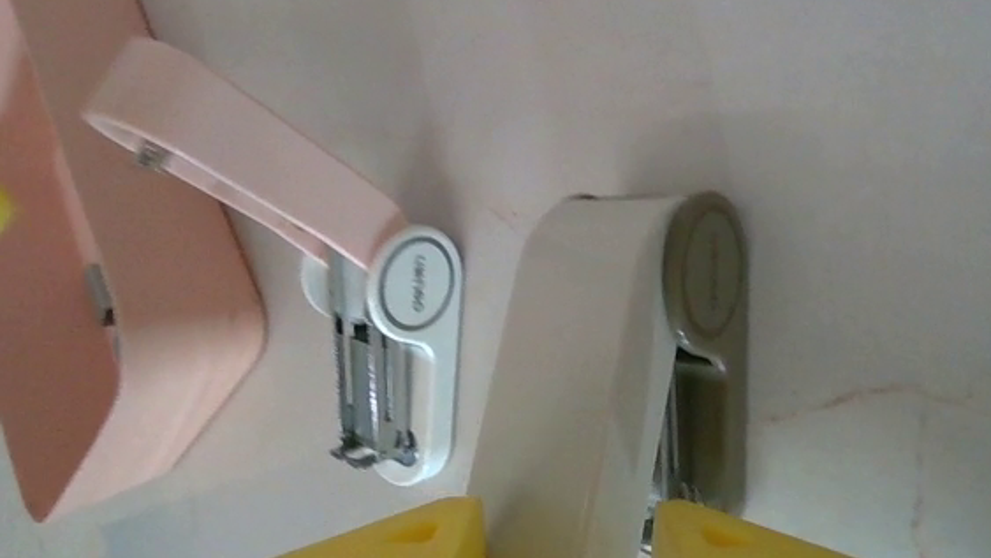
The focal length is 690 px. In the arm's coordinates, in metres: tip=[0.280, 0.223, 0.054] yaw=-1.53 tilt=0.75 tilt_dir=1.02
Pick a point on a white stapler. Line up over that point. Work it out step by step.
White stapler: at (590, 389)
Spot straight below the gripper: (569, 530)
Gap right in the image ≈ 0.000 m
Gap up in the image ≈ 0.019 m
Image right, in the arm's axes = (cos(yaw), sin(yaw)) = (cos(-1.53), sin(-1.53)) = (0.041, -0.999)
Image up, in the arm's axes = (-sin(yaw), cos(yaw)) = (0.999, 0.041)
Move = gap right * image right + gap up * image up = 0.000 * (0.041, -0.999) + 0.019 * (0.999, 0.041) = (0.019, 0.001) m
Goal = tip + move = (0.280, 0.223) + (0.019, 0.001) = (0.299, 0.224) m
Distance to move = sqrt(0.019^2 + 0.001^2) = 0.019 m
Lined up already (within 0.02 m)? 0.019 < 0.02, so yes
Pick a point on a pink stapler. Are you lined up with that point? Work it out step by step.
Pink stapler: at (396, 328)
Spot straight below the gripper: (569, 530)
Gap right in the image ≈ -0.063 m
Gap up in the image ≈ 0.020 m
Image right, in the arm's axes = (cos(yaw), sin(yaw)) = (cos(-1.53), sin(-1.53)) = (0.041, -0.999)
Image up, in the arm's axes = (-sin(yaw), cos(yaw)) = (0.999, 0.041)
Move = gap right * image right + gap up * image up = -0.063 * (0.041, -0.999) + 0.020 * (0.999, 0.041) = (0.017, 0.064) m
Goal = tip + move = (0.280, 0.223) + (0.017, 0.064) = (0.297, 0.287) m
Distance to move = sqrt(0.017^2 + 0.064^2) = 0.066 m
Lined up (within 0.02 m)? 0.066 >= 0.02, so no
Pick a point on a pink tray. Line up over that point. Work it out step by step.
Pink tray: at (88, 337)
Spot straight below the gripper: (569, 530)
Gap right in the image ≈ -0.276 m
Gap up in the image ≈ -0.005 m, after correcting for the viewing angle (in raw pixels, the point is above the landing spot)
Image right, in the arm's axes = (cos(yaw), sin(yaw)) = (cos(-1.53), sin(-1.53)) = (0.041, -0.999)
Image up, in the arm's axes = (-sin(yaw), cos(yaw)) = (0.999, 0.041)
Move = gap right * image right + gap up * image up = -0.276 * (0.041, -0.999) + (-0.005) * (0.999, 0.041) = (-0.016, 0.276) m
Goal = tip + move = (0.280, 0.223) + (-0.016, 0.276) = (0.264, 0.499) m
Distance to move = sqrt((-0.016)^2 + 0.276^2) = 0.276 m
Lined up already (within 0.02 m)? 0.276 >= 0.02, so no
